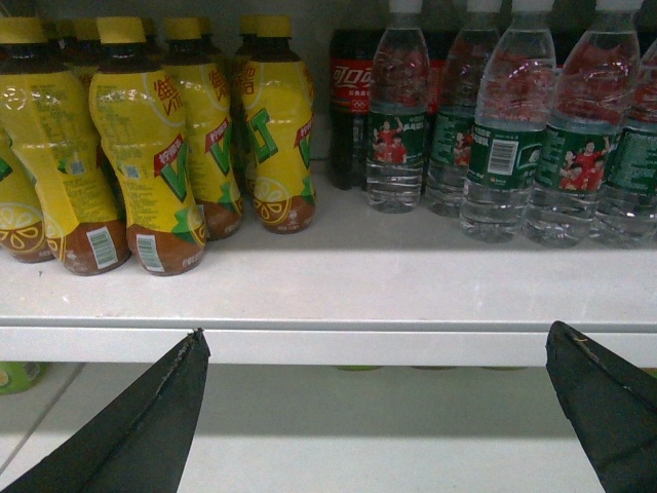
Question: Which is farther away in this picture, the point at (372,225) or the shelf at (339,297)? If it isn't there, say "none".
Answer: The point at (372,225)

